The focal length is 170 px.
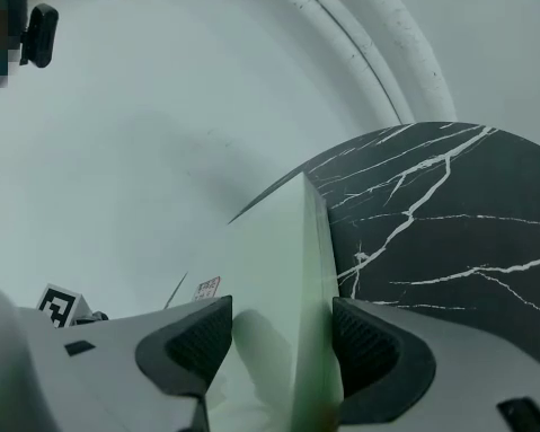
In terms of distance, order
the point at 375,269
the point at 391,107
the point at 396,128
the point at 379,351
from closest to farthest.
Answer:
the point at 379,351
the point at 375,269
the point at 396,128
the point at 391,107

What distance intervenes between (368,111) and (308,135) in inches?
11.92

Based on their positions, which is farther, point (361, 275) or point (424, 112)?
point (424, 112)

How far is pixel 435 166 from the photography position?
0.438ft

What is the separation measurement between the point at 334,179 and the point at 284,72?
0.628 metres

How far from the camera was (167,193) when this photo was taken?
1.752ft

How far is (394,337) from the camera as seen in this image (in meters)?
0.042

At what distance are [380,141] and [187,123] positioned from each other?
1.898 ft

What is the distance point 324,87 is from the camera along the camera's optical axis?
0.658m

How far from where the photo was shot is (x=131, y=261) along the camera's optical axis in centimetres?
50.9

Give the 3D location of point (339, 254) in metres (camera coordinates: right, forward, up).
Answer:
(0.070, 0.160, -0.038)

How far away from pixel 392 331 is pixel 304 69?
91.2 cm

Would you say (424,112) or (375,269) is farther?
(424,112)

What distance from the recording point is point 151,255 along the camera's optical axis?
1.745 ft

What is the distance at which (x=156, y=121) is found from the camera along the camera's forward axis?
48.4cm

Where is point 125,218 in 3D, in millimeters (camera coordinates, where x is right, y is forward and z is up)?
(-493, 491, -6)

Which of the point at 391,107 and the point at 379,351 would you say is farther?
the point at 391,107

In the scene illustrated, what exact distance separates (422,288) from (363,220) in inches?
3.72

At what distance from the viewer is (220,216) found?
59.9 cm

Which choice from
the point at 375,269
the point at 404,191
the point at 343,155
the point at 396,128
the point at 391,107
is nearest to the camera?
the point at 375,269

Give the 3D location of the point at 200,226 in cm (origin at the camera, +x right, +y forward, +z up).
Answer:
(-24.6, 58.0, -3.5)

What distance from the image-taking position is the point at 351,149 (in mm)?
325

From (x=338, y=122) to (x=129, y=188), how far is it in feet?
2.925
